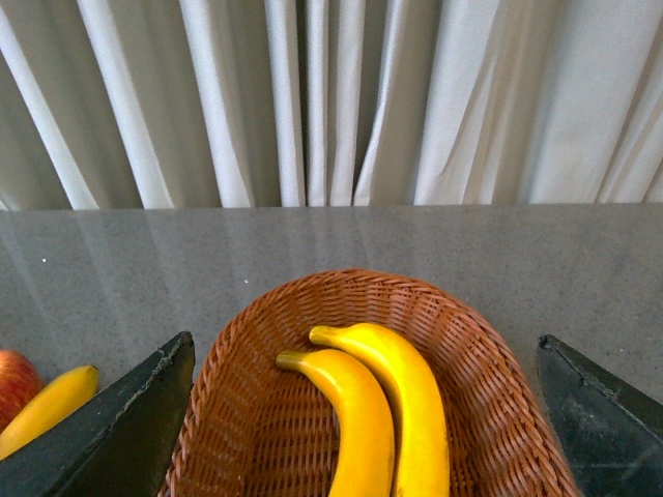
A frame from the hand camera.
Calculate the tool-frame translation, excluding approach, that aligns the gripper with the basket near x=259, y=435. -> 6.5 cm left, then 21.5 cm down.
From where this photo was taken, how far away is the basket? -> 32.2 cm.
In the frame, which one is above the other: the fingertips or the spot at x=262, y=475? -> The fingertips.
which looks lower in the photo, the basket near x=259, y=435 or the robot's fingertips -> The basket near x=259, y=435.
